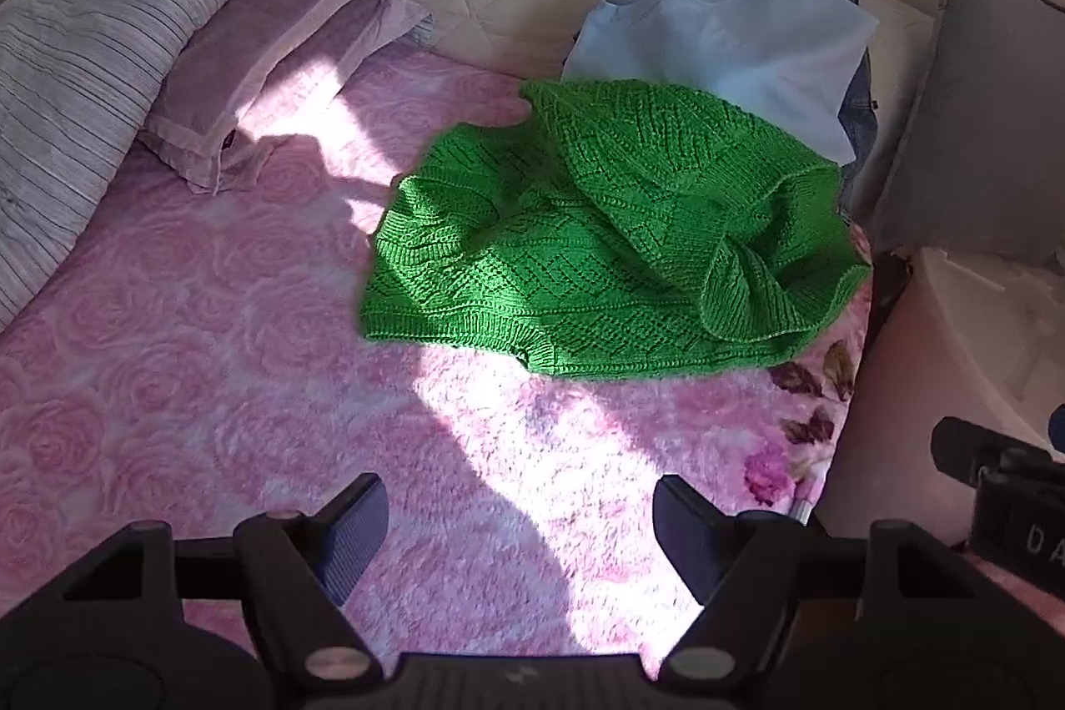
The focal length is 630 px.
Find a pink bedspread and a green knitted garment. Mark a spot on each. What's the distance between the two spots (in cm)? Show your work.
Pink bedspread: pixel (192, 376), depth ≈ 53.7 cm
Green knitted garment: pixel (637, 229), depth ≈ 60.6 cm
Gap across the image ≈ 45.1 cm
Depth gap = 60.6 − 53.7 = 6.9 cm
Straight-line distance = √(gap across the image² + depth gap²) = √(45.1² + 6.9²) = 45.6 cm
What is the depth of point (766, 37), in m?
0.598
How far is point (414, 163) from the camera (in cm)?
78.3
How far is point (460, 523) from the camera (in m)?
0.490
